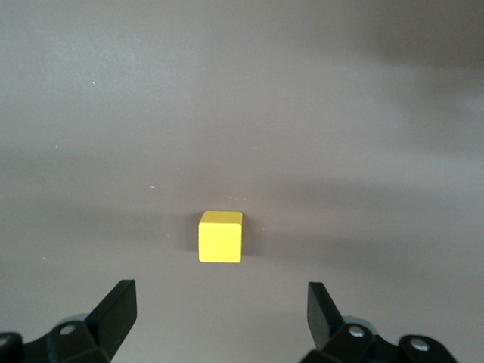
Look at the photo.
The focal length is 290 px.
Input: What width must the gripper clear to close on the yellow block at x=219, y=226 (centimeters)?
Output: 4.9 cm.
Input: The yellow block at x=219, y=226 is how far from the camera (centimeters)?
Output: 33.7 cm.
